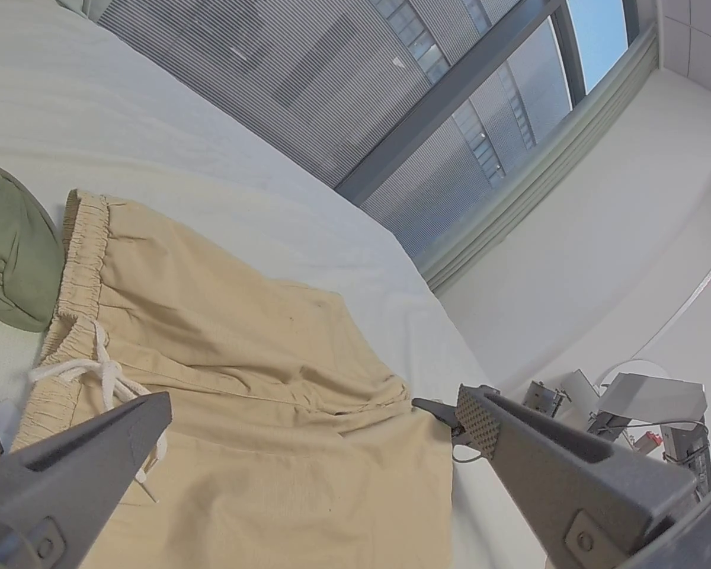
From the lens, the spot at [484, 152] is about 64.9 inches away.
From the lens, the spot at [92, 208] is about 7.4 inches away.
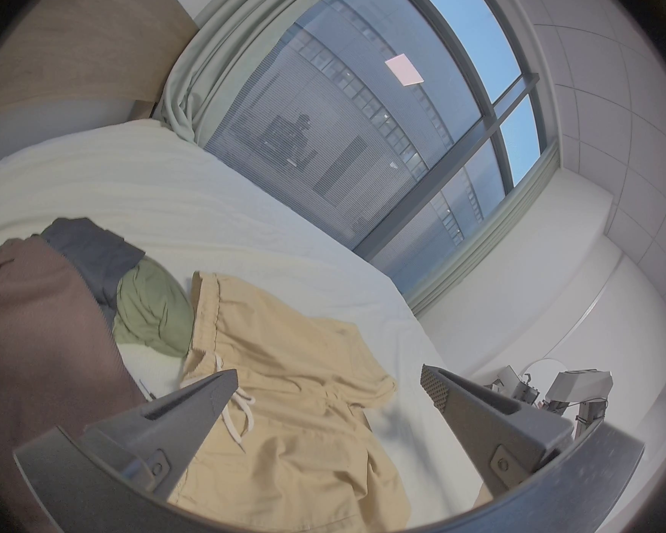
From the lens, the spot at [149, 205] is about 11.7 inches away.
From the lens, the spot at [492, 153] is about 51.0 inches away.
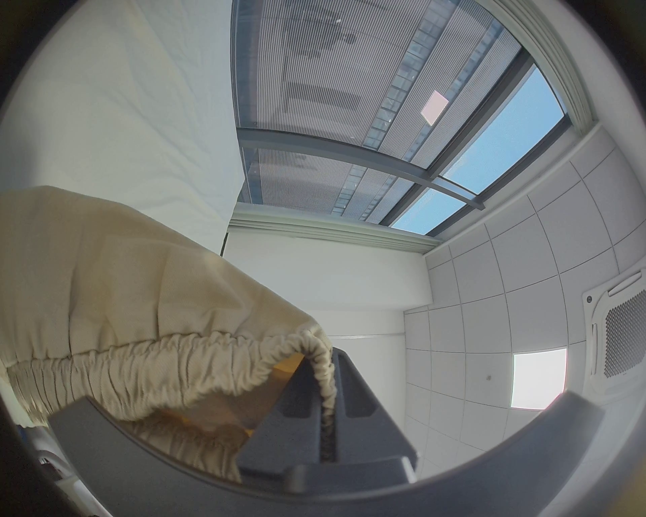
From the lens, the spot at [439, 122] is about 36.0 inches away.
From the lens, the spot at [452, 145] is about 40.3 inches away.
